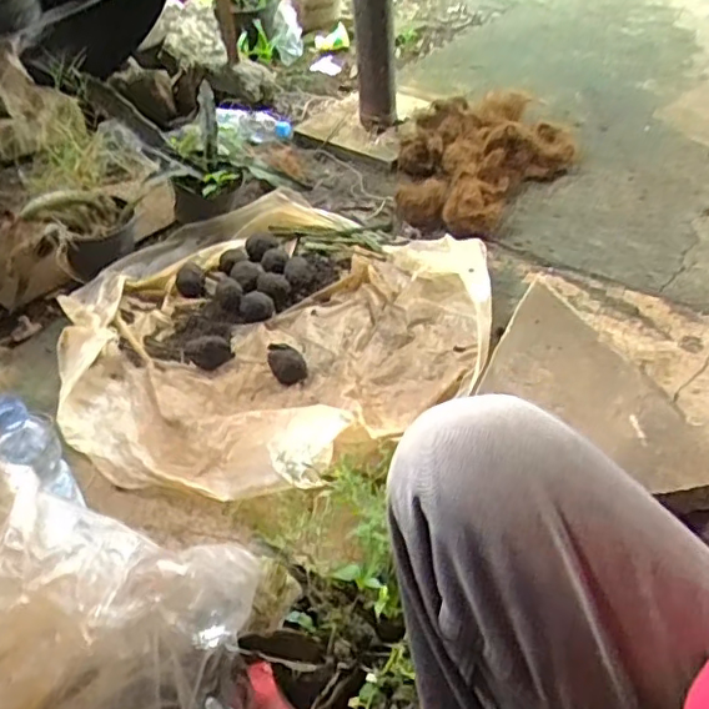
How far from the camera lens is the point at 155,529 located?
2.842 feet

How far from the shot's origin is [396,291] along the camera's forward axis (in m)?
1.194

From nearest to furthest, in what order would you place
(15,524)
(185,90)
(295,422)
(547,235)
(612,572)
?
1. (612,572)
2. (15,524)
3. (295,422)
4. (547,235)
5. (185,90)

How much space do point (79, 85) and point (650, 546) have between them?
123.3 cm

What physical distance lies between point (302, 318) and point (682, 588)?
2.678ft

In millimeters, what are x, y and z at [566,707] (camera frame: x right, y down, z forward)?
(116, 193, 382)

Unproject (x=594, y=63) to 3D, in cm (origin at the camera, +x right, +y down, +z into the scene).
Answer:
(62.8, -76.2, 182.3)

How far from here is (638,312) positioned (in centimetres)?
109.3

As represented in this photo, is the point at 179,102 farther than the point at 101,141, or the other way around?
the point at 179,102

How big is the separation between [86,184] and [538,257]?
0.798 m

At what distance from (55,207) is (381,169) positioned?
656 millimetres

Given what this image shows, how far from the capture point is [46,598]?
0.511m

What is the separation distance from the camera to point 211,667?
61.1cm

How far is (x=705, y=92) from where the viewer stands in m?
1.639

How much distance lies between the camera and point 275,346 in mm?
1049

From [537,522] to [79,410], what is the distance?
0.815 meters

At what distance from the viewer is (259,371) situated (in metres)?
1.052

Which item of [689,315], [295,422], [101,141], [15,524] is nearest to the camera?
[15,524]

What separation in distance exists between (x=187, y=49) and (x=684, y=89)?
132.0cm

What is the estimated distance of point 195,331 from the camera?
113.3cm

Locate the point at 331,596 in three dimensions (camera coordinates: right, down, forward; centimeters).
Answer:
(-2.0, 21.4, 61.7)

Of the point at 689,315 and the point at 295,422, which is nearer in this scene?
the point at 295,422
